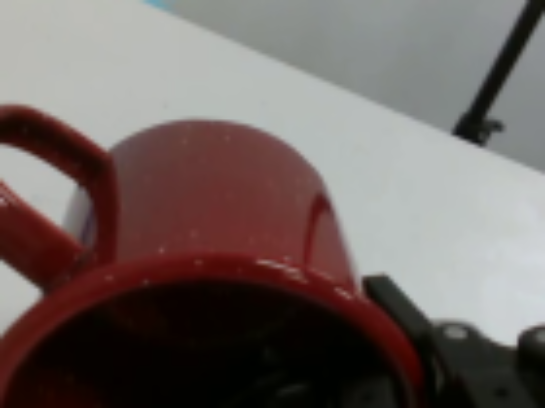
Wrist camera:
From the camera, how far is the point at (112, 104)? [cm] 50.5
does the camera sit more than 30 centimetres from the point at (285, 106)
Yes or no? Yes.
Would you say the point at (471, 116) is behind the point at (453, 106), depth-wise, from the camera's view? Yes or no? No.
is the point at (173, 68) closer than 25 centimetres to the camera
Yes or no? No.
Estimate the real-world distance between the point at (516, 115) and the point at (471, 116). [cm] 27.5
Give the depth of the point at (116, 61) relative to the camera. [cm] 54.6
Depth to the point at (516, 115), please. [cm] 99.2
